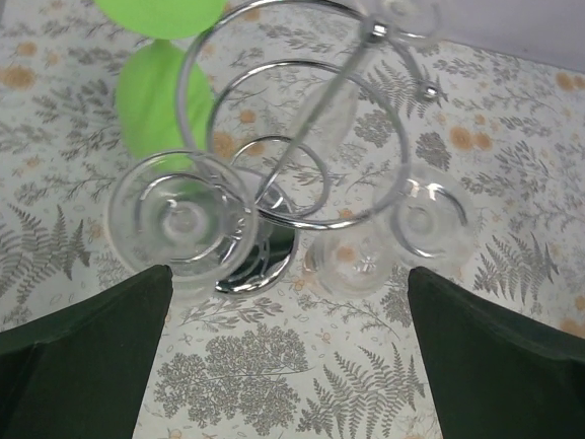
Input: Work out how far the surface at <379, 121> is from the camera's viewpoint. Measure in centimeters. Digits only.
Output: 55
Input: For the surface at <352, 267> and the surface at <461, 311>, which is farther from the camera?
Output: surface at <352, 267>
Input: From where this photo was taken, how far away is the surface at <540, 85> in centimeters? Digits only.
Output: 68
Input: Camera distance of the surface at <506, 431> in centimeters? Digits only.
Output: 8
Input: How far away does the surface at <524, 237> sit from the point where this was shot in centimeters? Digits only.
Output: 56
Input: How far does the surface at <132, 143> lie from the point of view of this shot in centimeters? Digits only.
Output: 33
